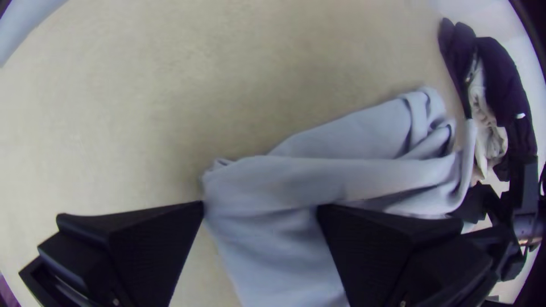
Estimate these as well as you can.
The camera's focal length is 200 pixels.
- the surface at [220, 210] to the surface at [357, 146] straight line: 106 millimetres
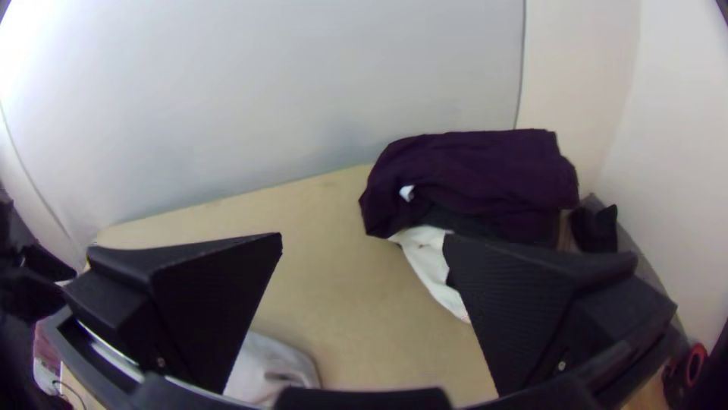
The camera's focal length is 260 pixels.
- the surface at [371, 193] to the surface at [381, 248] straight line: 137 millimetres
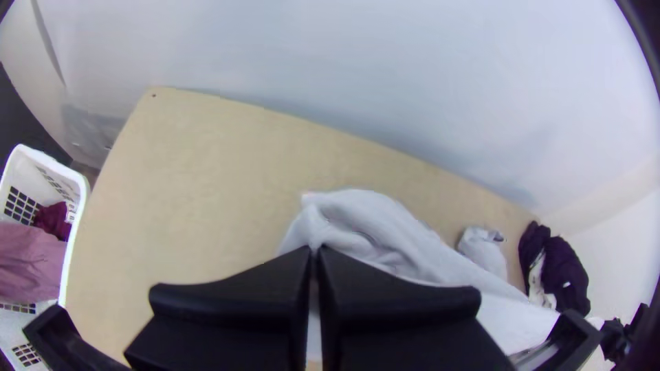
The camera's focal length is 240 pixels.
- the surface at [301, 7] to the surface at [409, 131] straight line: 305 millimetres
